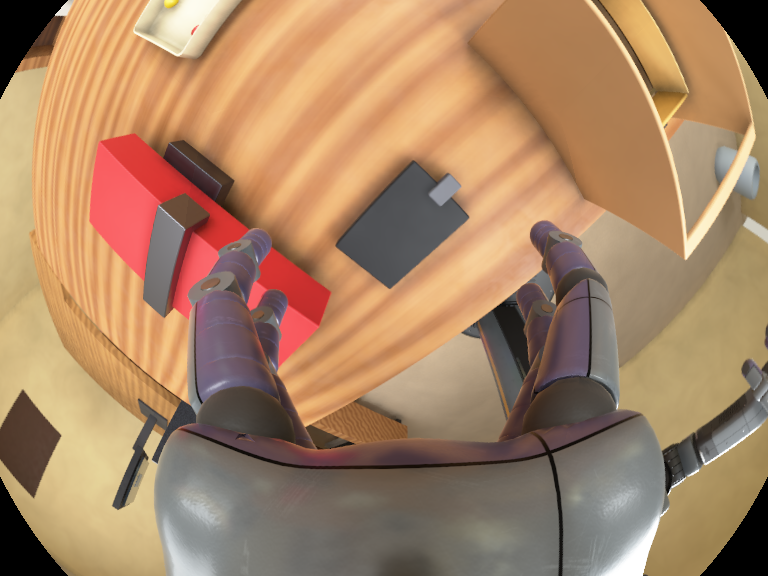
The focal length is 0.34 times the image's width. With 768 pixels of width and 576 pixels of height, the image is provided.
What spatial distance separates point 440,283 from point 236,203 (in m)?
0.264

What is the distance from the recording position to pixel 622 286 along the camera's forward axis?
129.8 cm

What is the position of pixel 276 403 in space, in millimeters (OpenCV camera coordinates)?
(-23, 25, 48)

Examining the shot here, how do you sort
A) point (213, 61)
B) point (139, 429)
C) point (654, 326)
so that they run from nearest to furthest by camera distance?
point (213, 61), point (139, 429), point (654, 326)

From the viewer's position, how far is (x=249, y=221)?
10.64 inches

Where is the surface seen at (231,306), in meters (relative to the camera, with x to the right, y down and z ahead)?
(-0.048, 0.006, 0.071)

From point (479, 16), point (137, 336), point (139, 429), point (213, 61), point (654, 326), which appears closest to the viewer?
point (479, 16)

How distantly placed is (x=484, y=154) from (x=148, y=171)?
0.350 m

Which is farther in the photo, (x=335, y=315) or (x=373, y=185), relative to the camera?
(x=335, y=315)

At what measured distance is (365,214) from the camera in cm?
24.6

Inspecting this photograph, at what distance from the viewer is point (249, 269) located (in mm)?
107

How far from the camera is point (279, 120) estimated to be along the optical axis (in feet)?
0.685

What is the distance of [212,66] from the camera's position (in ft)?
0.538

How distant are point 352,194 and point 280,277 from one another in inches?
4.37

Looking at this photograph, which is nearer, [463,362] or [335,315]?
[335,315]

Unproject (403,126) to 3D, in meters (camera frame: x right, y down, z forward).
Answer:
(0.019, -0.155, 0.213)

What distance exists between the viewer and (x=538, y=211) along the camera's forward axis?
0.818 ft

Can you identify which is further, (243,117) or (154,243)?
(243,117)

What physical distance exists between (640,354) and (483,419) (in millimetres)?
1863

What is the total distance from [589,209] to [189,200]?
0.443 meters

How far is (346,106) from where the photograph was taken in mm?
203

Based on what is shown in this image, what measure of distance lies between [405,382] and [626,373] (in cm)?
234.4

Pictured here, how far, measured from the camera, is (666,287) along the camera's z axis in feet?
4.160
